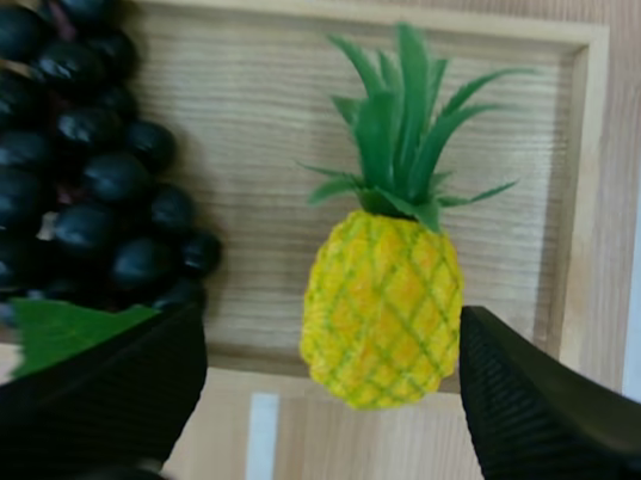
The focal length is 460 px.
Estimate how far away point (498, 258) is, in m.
0.20
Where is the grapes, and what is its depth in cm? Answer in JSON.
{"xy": [90, 164], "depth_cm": 16.2}
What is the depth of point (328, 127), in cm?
20.1
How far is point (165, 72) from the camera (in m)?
0.20
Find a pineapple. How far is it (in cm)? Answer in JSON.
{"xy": [381, 306], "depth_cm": 14.2}
